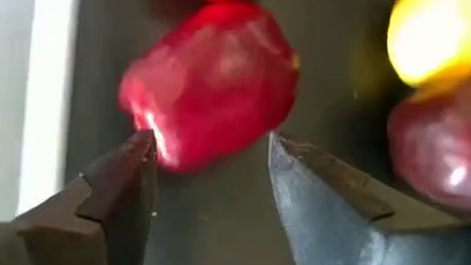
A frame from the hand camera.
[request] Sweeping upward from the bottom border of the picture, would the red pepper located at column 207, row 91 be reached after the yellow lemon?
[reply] no
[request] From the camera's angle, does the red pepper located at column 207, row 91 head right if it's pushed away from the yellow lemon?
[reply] no
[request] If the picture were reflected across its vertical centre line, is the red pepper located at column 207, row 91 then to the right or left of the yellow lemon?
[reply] right
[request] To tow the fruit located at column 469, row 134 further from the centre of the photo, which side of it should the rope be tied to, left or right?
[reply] right
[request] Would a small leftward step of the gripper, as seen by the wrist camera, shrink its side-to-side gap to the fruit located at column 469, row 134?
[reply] no
